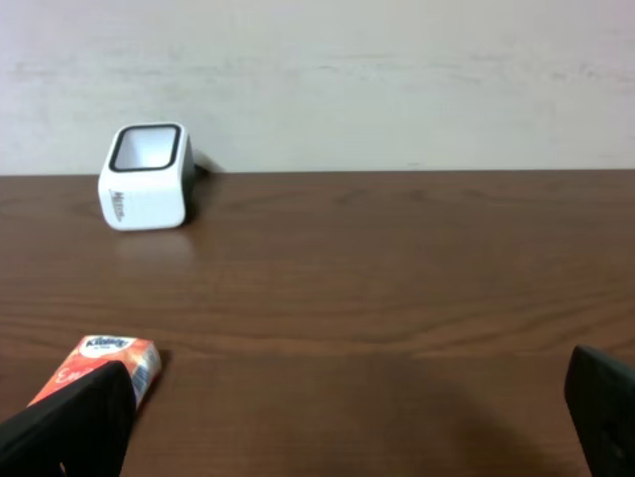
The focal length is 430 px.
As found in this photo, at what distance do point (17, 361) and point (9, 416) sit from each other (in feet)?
0.181

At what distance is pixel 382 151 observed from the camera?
604 mm

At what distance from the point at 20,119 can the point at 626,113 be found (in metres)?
0.831

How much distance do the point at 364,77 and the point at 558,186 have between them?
29.5 cm

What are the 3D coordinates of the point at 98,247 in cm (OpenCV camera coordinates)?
(-23.4, 0.9, 47.2)

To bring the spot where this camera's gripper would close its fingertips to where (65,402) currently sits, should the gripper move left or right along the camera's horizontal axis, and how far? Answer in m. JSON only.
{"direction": "left", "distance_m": 0.049}

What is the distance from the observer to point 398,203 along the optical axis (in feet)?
1.732

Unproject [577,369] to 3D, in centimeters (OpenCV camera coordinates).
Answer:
(5.6, 2.8, 8.9)

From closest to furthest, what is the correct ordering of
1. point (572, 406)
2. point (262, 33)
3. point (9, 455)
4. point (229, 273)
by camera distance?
1. point (9, 455)
2. point (572, 406)
3. point (229, 273)
4. point (262, 33)

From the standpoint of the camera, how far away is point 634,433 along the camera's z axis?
7.3 centimetres

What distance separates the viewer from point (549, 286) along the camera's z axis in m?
0.377

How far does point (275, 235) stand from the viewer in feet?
1.557

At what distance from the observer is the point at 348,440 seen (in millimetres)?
262

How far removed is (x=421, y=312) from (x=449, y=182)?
10.80 inches

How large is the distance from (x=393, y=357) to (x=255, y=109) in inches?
15.67

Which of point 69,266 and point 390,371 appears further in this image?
point 69,266

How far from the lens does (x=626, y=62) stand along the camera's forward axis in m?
0.525

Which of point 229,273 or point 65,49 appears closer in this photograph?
point 229,273

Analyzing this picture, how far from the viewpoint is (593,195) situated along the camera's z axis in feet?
1.726

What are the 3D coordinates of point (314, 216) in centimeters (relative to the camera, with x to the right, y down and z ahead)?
(-0.3, -2.6, 50.7)

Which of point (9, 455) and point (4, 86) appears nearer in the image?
point (9, 455)

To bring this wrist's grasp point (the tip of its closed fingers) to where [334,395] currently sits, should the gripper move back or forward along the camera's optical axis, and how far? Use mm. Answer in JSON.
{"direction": "forward", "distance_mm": 197}

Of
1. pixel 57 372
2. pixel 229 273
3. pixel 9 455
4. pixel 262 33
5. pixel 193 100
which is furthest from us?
pixel 193 100

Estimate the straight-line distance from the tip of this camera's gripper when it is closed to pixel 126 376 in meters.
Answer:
0.047

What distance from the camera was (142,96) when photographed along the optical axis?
582mm

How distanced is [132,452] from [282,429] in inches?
3.57

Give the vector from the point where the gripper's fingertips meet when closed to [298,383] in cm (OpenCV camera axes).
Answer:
(-1.8, 6.7, 20.7)
